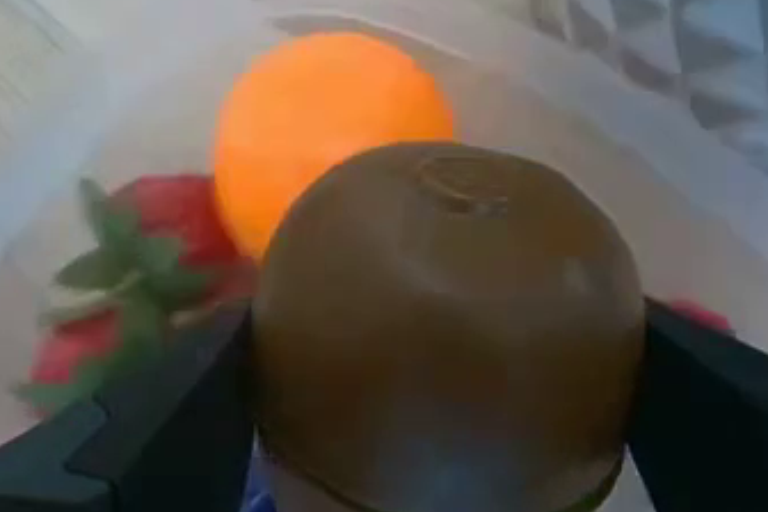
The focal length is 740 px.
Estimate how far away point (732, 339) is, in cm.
8.7
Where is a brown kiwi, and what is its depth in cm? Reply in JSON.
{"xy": [449, 305], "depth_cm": 8.2}
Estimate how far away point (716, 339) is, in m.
0.09
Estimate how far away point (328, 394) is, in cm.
8.6
